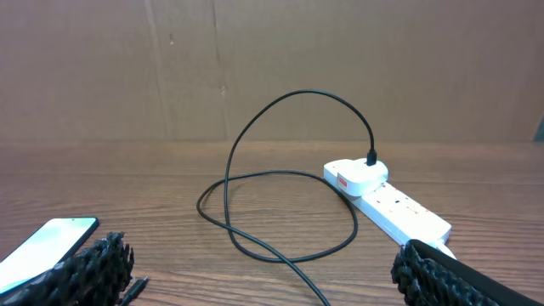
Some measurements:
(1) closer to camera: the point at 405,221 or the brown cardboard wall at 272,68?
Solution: point at 405,221
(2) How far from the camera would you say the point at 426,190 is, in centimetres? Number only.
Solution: 43.5
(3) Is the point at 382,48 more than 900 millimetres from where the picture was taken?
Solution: no
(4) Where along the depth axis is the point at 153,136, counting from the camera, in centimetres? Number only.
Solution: 66.9
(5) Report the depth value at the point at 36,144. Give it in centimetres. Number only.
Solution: 68.1
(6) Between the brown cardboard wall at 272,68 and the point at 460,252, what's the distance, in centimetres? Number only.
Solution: 44.1
